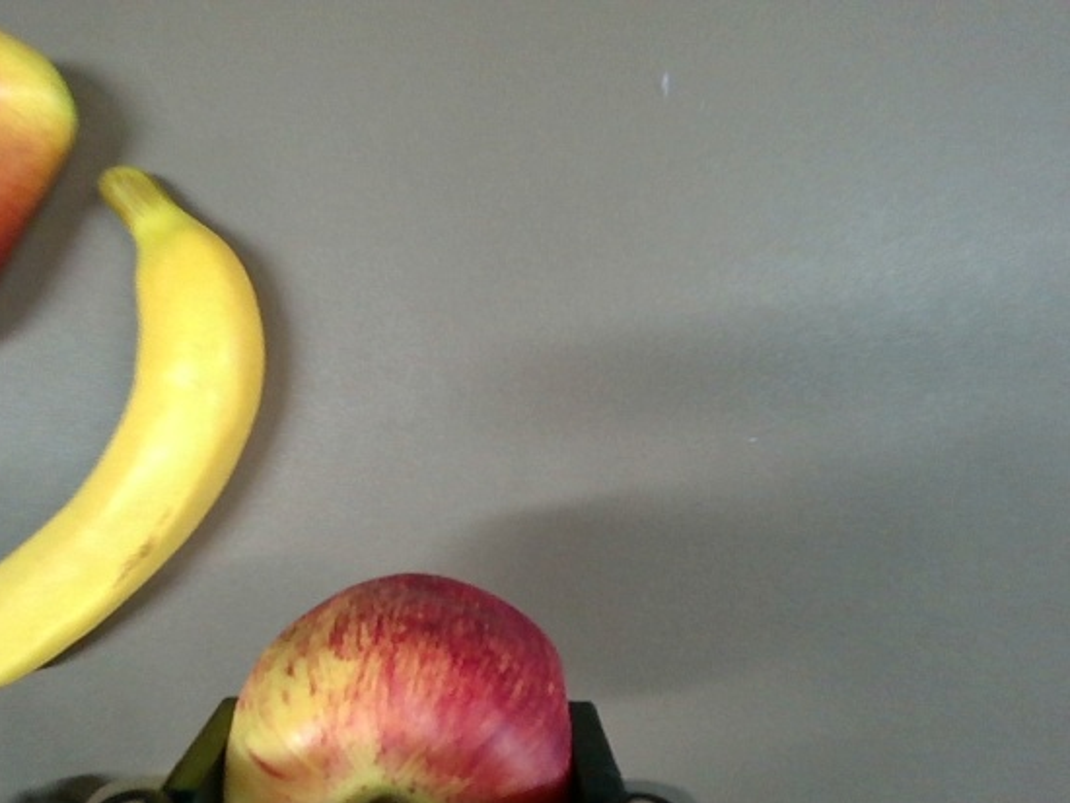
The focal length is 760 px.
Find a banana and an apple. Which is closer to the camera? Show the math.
Banana: pixel (164, 467), depth ≈ 23.2 cm
Apple: pixel (401, 737), depth ≈ 12.2 cm
Comparison: 12.2 < 23.2
Answer: apple
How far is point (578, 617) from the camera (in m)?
0.271
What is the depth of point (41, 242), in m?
0.265
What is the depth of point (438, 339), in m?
0.263
